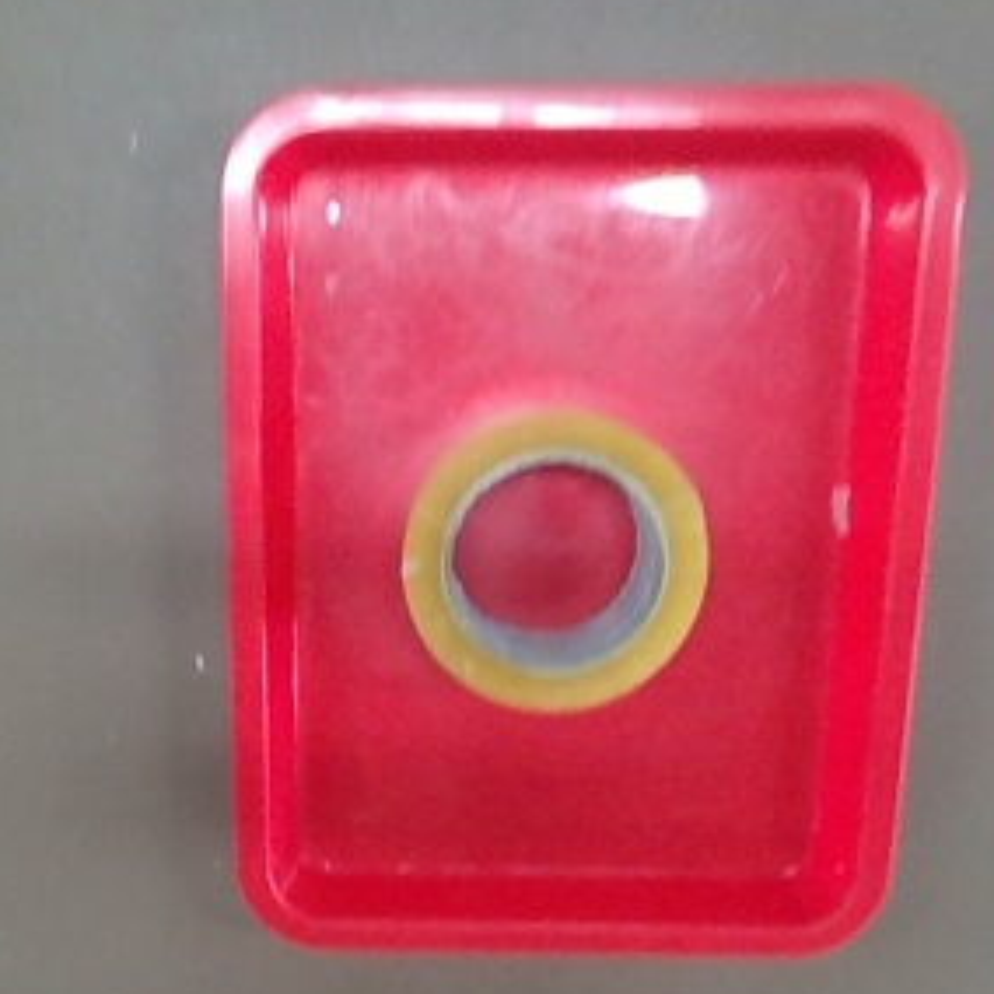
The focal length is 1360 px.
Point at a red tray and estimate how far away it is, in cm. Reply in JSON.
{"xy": [670, 299], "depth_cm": 51.7}
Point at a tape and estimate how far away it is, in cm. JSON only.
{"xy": [554, 670], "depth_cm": 50.5}
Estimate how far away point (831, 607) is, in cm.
54.1
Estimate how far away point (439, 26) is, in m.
0.50
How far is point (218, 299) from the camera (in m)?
0.53
